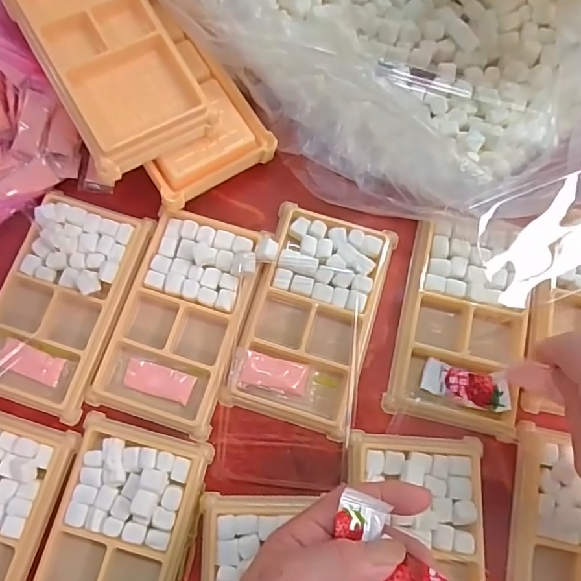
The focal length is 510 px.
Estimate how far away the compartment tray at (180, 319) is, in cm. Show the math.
Opposite edges: (213, 219), (146, 419)
Physical size ~ 13.4 cm
Size in pixels = sqrt((213 - 146)**2 + (419 - 219)**2) = 211 px
Depth = focal length * physical size / size in pixels = 510 * 13.4 / 211 = 32.4 cm
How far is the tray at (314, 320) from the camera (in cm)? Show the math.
Opposite edges: (345, 221), (282, 420)
Physical size ~ 13.3 cm
Size in pixels = sqrt((345 - 282)**2 + (420 - 221)**2) = 209 px
Depth = focal length * physical size / size in pixels = 510 * 13.3 / 209 = 32.5 cm
